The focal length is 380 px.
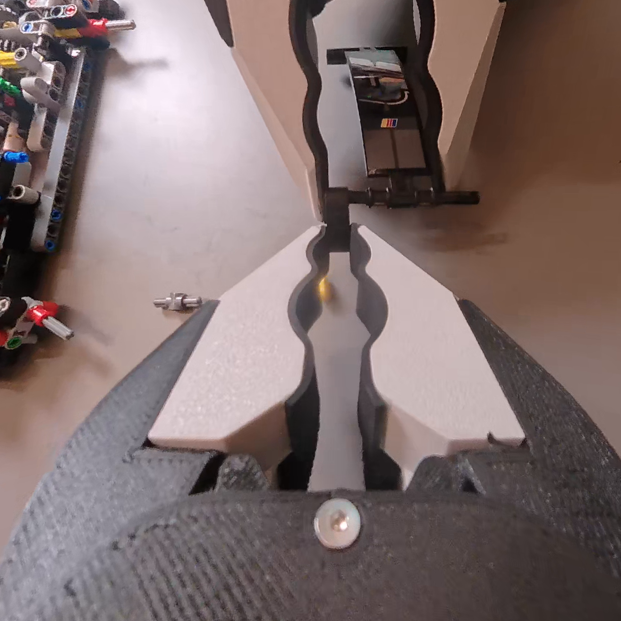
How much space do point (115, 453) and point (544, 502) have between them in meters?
0.067

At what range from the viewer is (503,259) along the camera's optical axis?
158 mm

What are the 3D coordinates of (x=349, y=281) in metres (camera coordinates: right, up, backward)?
(0.019, 0.014, -0.173)

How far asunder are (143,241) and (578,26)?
0.238m

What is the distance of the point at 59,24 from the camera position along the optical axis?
196 millimetres

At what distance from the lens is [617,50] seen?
0.152m

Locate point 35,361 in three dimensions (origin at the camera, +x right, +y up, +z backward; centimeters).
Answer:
(-13.4, -2.3, -20.4)

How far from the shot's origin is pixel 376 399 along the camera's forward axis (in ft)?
0.240

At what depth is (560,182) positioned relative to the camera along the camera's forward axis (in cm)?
15.4

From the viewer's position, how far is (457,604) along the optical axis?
1.84 inches

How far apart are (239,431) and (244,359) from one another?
0.016 metres

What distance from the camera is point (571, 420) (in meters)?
0.067

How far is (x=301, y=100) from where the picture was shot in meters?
0.115

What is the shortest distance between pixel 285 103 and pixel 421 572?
121 millimetres

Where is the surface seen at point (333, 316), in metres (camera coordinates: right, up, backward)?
(0.011, -0.002, -0.173)

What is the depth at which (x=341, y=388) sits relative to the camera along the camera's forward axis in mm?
169

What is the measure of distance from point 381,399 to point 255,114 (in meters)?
0.173

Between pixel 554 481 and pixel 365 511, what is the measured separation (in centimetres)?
3.1
